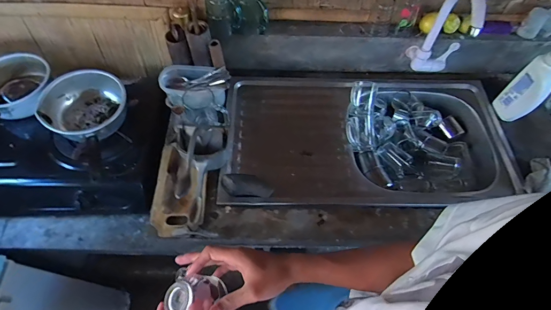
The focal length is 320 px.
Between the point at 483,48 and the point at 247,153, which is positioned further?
the point at 483,48

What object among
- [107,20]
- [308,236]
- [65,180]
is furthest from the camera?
[107,20]

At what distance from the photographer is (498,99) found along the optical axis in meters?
0.901

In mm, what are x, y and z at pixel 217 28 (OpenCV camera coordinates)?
(-153, -337, 838)

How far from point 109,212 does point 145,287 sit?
0.746 m

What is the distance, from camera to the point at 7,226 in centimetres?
79.6

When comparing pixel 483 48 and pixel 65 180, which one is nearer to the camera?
pixel 65 180

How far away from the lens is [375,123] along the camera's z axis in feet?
2.920

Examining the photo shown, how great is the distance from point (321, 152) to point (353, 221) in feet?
0.629

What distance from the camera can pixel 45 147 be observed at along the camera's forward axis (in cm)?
80.3

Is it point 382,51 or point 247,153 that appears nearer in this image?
point 247,153

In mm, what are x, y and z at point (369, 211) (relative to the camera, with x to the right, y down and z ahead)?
(219, 133, 737)

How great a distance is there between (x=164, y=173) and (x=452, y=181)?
2.482 ft

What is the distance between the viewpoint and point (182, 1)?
2.814ft

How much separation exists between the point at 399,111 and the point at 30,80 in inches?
41.93

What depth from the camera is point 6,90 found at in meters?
0.872

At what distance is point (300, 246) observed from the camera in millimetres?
699

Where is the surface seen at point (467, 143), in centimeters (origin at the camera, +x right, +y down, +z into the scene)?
(56.1, -3.4, 92.2)

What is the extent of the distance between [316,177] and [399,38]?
0.462m

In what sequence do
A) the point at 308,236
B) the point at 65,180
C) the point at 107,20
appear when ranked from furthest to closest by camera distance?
1. the point at 107,20
2. the point at 65,180
3. the point at 308,236

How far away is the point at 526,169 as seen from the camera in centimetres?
81.4

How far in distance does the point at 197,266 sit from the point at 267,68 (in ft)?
2.105

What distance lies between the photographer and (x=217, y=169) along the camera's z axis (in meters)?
0.765
